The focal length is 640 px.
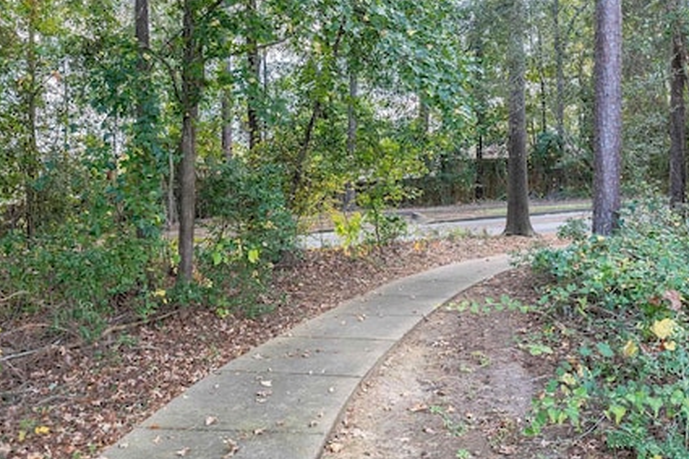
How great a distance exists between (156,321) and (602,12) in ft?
18.6

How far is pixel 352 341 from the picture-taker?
5.39m

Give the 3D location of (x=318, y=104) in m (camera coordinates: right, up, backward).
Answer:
(-0.31, 1.50, -7.62)

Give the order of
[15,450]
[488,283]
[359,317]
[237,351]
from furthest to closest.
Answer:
[488,283] > [359,317] > [237,351] > [15,450]

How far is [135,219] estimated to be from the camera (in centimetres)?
523

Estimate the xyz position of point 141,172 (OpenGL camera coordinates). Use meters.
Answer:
(-1.71, 0.48, -5.31)

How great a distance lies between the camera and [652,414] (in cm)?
343

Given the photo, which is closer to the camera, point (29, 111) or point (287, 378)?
point (287, 378)

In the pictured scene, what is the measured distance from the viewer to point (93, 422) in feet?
12.6

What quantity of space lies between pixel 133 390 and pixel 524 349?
2935mm

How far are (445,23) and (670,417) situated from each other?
18.0ft

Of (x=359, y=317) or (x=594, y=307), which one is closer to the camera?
(x=594, y=307)

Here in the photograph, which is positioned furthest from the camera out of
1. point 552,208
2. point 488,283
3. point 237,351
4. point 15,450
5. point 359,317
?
point 552,208

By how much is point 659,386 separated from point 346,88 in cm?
481

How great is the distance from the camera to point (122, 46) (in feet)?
17.8

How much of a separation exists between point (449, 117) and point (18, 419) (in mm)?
4427

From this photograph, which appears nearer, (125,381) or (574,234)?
(125,381)

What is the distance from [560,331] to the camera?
5.19 meters

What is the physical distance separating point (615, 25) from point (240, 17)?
4151 mm

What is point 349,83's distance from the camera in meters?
8.07

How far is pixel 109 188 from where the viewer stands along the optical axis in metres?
5.18

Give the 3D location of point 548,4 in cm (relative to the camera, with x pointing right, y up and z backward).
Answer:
(379, 419, -1185)

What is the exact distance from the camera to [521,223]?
41.6 ft
